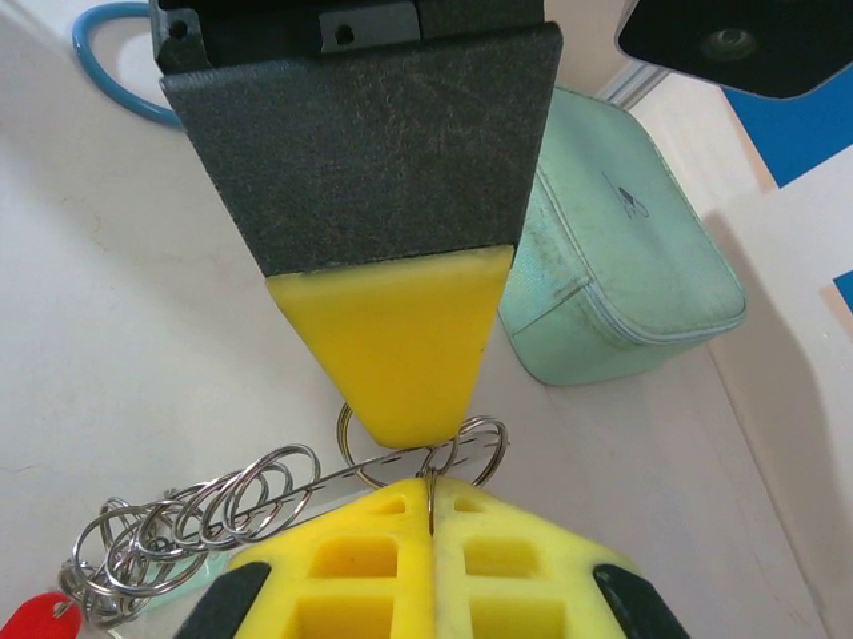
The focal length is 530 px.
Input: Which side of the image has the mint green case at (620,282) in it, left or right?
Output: Right.
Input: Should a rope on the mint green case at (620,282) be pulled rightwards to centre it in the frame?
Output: No.
